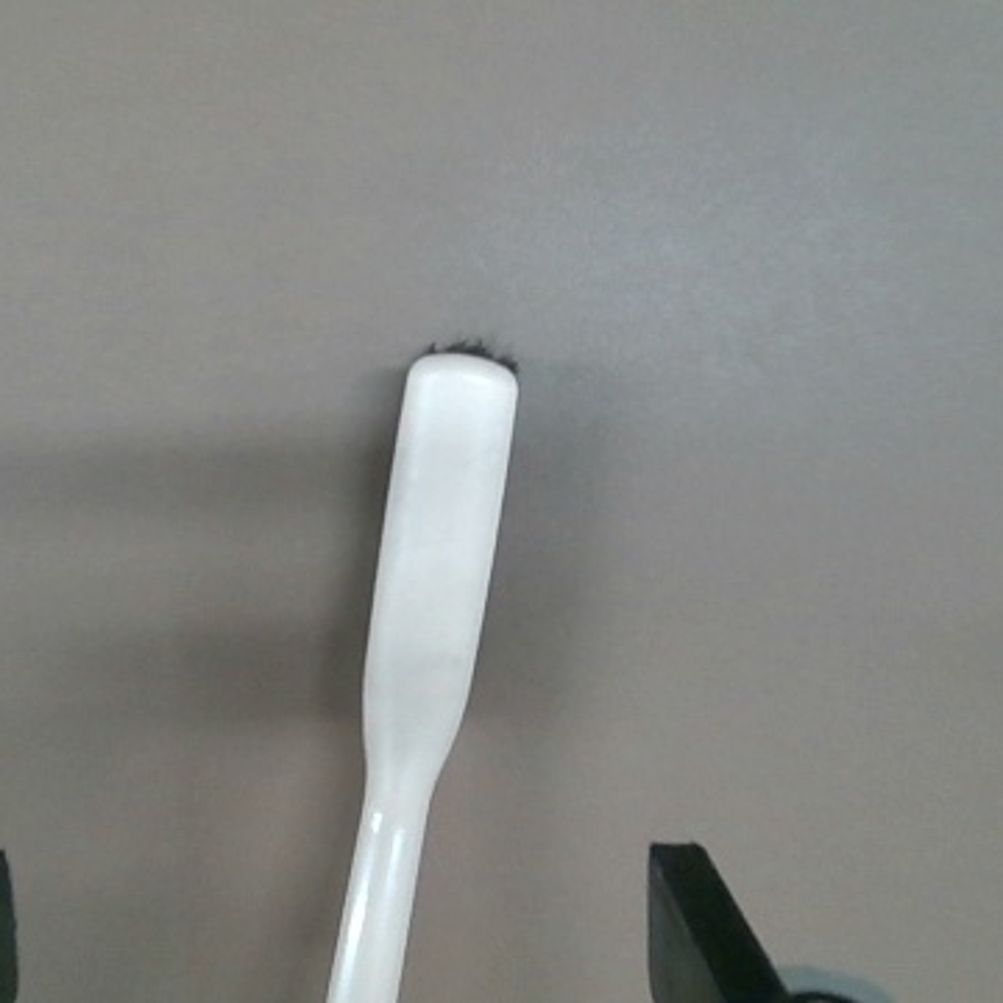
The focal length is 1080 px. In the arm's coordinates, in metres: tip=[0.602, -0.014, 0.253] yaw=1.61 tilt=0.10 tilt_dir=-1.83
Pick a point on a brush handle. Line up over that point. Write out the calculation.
Brush handle: at (391, 823)
Where the gripper would land: (422, 595)
Offset right in the picture ≈ -0.011 m
Offset up in the picture ≈ -0.080 m
Picture right, in the arm's axes = (cos(yaw), sin(yaw)) = (cos(1.61), sin(1.61)) = (-0.039, 0.999)
Picture up, in the arm's axes = (-sin(yaw), cos(yaw)) = (-0.999, -0.039)
Move = offset right · picture right + offset up · picture up = -0.011 · (-0.039, 0.999) + (-0.080) · (-0.999, -0.039) = (0.080, -0.008) m
Target = tip + move = (0.602, -0.014) + (0.080, -0.008) = (0.682, -0.022) m
Distance to move = √(0.080² + (-0.008)²) = 0.080 m
Already lined up (within 0.02 m)? 0.080 ≥ 0.02, so no
